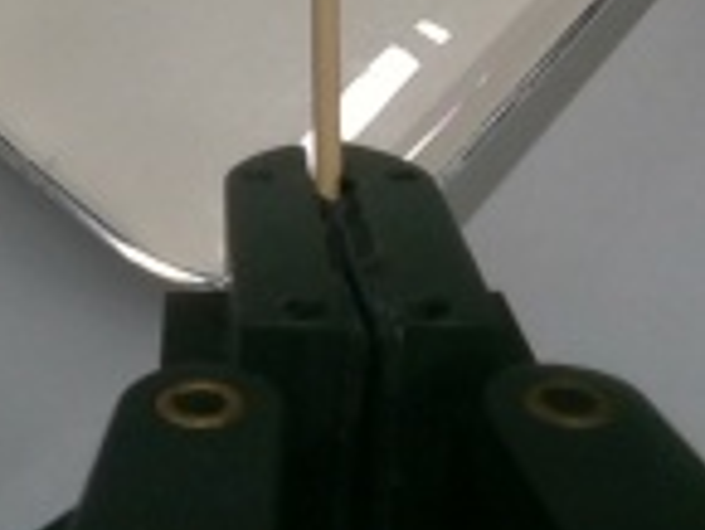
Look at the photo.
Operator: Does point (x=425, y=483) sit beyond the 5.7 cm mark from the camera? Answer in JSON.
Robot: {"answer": true}
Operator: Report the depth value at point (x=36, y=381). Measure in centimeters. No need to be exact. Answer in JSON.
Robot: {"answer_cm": 15}
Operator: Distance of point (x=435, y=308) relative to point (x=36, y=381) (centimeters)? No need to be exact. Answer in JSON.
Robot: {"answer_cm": 9}
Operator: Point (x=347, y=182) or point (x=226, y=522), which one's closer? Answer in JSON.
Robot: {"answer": "point (x=226, y=522)"}
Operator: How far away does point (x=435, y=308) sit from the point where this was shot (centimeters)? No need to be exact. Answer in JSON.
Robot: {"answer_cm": 8}
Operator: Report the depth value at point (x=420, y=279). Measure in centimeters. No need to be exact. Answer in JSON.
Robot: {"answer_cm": 8}
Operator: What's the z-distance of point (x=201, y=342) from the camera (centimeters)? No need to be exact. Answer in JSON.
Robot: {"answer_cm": 8}
